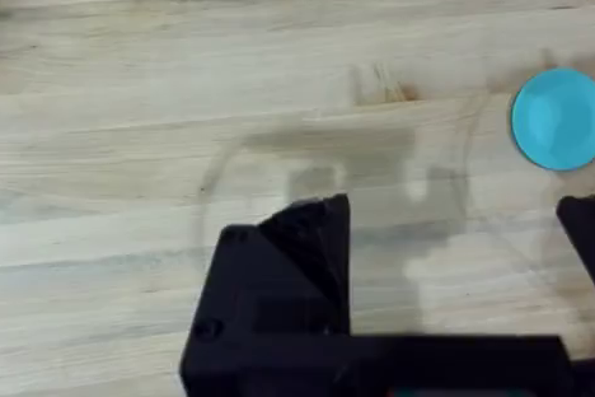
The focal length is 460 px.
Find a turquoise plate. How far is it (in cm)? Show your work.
Position in the image: (561, 120)
Endpoints: (561, 68), (561, 171)
Apparent span = 171 − 68 = 103 px
True span ≈ 11.7 cm
Distance = focal length × true span ÷ apparent span = 460 × 11.7 ÷ 103 = 52.3 cm
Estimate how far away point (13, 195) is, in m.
0.50
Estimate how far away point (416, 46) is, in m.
0.52
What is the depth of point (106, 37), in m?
0.50
